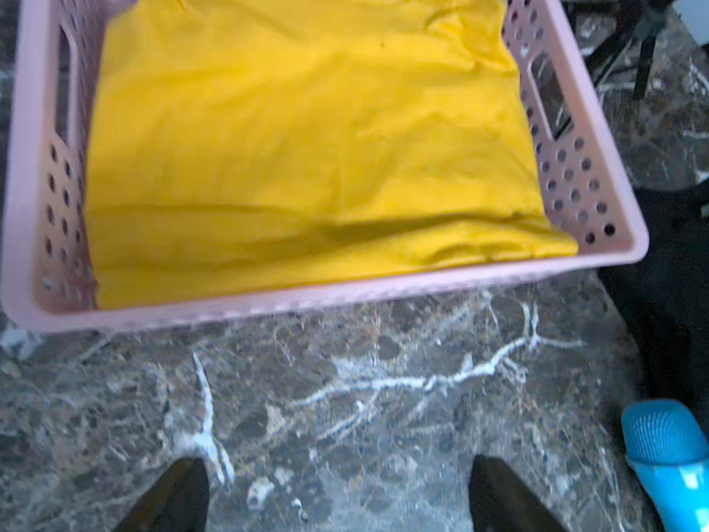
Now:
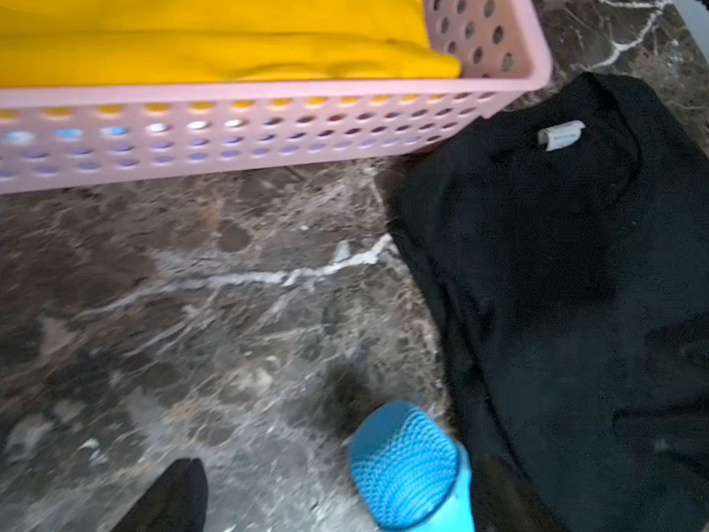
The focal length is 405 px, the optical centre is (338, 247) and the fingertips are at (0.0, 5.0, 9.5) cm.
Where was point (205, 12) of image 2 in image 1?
[393, 204]
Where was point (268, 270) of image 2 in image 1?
[413, 376]
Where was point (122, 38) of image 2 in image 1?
[361, 245]
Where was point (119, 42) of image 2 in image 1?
[361, 249]
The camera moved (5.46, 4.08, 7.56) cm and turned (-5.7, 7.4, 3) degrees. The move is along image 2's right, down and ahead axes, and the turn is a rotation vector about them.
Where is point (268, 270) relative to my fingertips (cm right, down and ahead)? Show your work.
Match in image 1: (413, 376)
Lens distortion: small
Without the rotation = (413, 376) rotated by (5.7, -7.4, -3) degrees = (364, 329)
Disparity in x = 364 - 268 = 96 px
Pixels from centre = 364 - 338 = 26 px
Depth = (focal length × move right - pixels from centre × move ahead) / disparity = (405 × 5.46 - 26 × 7.56) / 96 = (2211.3 - 196.56) / 96 = 2014.74 / 96 = 21.0 cm
Right of the camera = (x - centre x) × depth / focal length = (268 - 338) × 21.0 / 405 = -3.6 cm
Down from the camera = (y - centre y) × depth / focal length = (270 - 247) × 21.0 / 405 = 1.2 cm
Offset = (right, down, depth) - fingertips = (-3.6, 1.2, 21.0) - (0.0, 5.0, 9.5) = (-3.6, -3.8, 11.5) cm
Between the fingers? no
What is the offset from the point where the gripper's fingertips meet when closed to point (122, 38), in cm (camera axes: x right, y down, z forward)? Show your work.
Match in image 1: (361, 245)
Lens distortion: small
Without the rotation = (361, 245) rotated by (5.7, -7.4, -3) degrees = (307, 205)
Disparity in x = 307 - 122 = 185 px
Pixels from centre = 307 - 338 = -31 px
Depth = (focal length × move right - pixels from centre × move ahead) / disparity = (405 × 5.46 - (-31) × 7.56) / 185 = (2211.3 - (-234.36)) / 185 = 2445.66 / 185 = 13.2 cm
Right of the camera ≈ -7.0 cm
Down from the camera ≈ -6.4 cm
Offset = (right, down, depth) - fingertips = (-7.0, -6.4, 13.2) - (0.0, 5.0, 9.5) = (-7.0, -11.4, 3.7) cm
Between the fingers? no
